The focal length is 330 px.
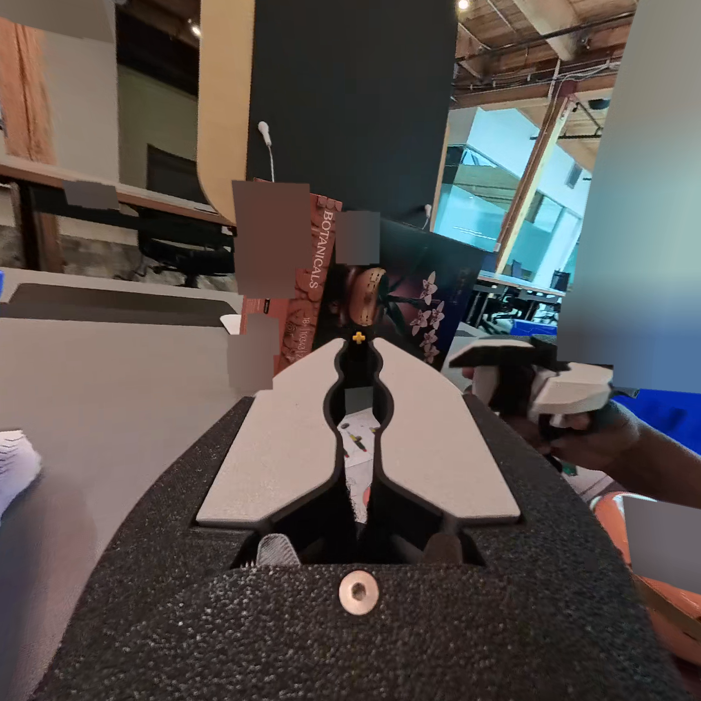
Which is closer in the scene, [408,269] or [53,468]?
[53,468]

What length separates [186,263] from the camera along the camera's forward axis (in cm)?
192.1

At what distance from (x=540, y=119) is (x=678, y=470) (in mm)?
6085

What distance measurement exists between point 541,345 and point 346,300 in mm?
179

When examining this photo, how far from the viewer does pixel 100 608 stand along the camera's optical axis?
0.051 m

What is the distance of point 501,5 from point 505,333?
11.391 feet

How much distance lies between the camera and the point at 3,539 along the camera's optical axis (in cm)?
15.5

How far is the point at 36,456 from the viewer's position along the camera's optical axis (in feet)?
0.642

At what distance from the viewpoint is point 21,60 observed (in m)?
1.788

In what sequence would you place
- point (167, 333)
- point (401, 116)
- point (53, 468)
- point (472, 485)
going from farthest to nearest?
point (401, 116), point (167, 333), point (53, 468), point (472, 485)

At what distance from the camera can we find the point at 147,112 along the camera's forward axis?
172.67 inches

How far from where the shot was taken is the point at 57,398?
0.254 m

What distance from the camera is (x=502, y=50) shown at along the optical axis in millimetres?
3877

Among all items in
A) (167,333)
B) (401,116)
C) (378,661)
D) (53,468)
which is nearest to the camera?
(378,661)

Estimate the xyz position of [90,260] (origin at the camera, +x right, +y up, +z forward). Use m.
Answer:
(-2.295, 0.785, 3.035)

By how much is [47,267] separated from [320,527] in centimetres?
279.4

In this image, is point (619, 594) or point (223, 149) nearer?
point (619, 594)

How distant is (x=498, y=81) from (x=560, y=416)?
5.709 metres

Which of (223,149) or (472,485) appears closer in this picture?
(472,485)

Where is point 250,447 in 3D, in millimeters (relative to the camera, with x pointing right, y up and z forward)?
(-24, -24, 79)

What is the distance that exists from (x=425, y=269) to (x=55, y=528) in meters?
0.363

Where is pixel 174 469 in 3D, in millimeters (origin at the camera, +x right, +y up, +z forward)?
(-39, -27, 74)

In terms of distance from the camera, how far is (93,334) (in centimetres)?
36.0
